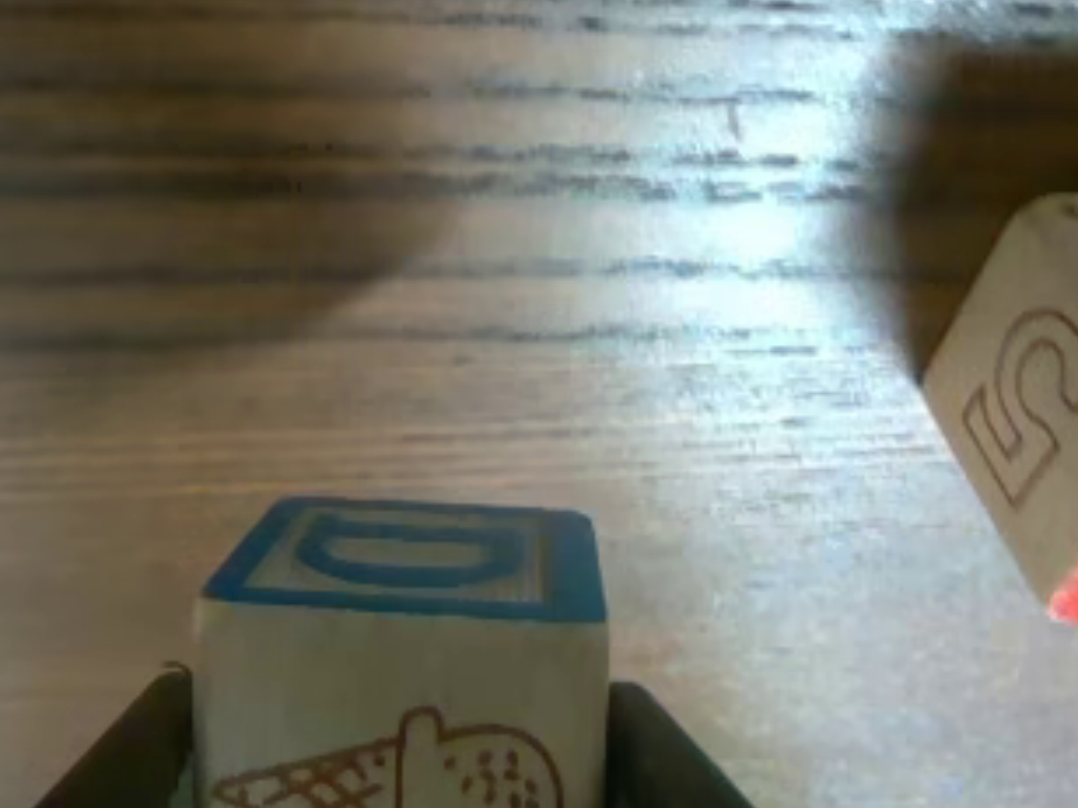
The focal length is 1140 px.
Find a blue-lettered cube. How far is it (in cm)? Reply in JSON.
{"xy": [397, 697], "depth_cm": 7.6}
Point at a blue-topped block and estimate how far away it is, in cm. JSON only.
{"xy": [337, 554], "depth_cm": 8.8}
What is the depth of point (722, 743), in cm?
19.2
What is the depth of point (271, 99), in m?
0.097
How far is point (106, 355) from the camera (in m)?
0.116
